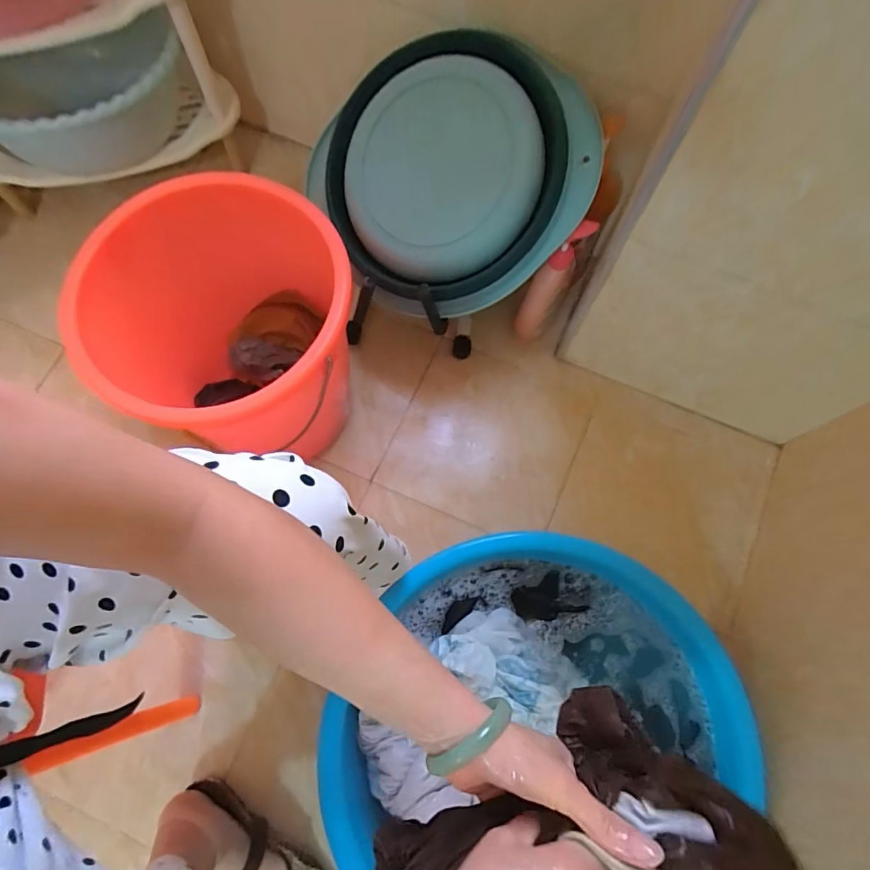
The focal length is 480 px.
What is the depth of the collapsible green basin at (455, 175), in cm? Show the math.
Endpoints: (457, 29), (457, 359)
True size ≈ 46.3 cm
Size in pixels = 359 − 29 = 330 px
Depth = focal length × true size / size in pixels = 480 × 46.3 / 330 = 67.3 cm
